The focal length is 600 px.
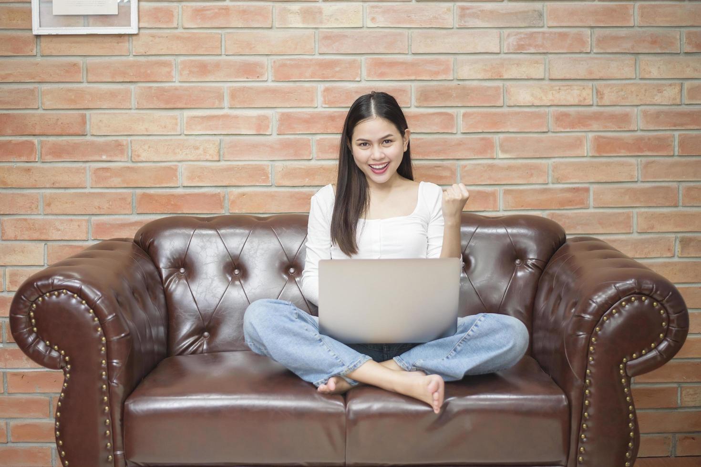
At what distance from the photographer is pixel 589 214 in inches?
86.1

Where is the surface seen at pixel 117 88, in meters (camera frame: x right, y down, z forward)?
(-0.83, -0.52, 2.12)

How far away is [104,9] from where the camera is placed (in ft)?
6.86

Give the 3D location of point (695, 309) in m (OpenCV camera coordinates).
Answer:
(1.27, 0.28, 2.20)

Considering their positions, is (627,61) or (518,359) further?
(627,61)

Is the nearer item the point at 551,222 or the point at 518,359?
the point at 518,359

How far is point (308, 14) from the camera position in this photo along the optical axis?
83.2 inches

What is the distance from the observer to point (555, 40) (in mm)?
2141

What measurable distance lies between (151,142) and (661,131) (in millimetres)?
1847

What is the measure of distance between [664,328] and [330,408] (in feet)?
2.65

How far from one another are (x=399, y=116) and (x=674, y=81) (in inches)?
42.4

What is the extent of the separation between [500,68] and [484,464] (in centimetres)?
137

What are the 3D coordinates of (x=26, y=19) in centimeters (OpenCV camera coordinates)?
(-114, -75, 210)

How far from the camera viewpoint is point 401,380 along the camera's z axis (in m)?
1.42

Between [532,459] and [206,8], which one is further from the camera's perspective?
[206,8]

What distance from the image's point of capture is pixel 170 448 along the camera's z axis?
1.42 m

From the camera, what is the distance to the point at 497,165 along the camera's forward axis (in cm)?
218

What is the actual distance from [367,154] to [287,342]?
65 cm

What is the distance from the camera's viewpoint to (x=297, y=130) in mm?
2150

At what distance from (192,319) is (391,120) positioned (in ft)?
2.90

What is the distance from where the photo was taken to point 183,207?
2170mm
